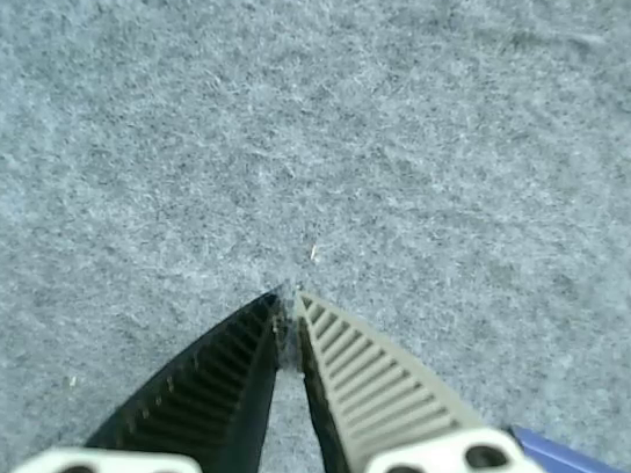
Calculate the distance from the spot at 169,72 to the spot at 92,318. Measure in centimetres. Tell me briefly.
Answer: The spot at 92,318 lies at a distance from the spot at 169,72 of about 7.4 cm.
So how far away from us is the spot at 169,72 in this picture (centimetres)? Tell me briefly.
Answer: From the viewpoint of this photo, the spot at 169,72 is 13.4 cm away.
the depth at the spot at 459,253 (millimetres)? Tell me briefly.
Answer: The distance between the lens and the spot at 459,253 is 147 mm.
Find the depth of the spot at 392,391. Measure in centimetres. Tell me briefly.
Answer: Along the camera's viewing axis, the spot at 392,391 is 9.3 cm out.
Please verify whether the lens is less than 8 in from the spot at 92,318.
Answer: Yes.
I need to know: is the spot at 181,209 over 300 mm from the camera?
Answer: No.
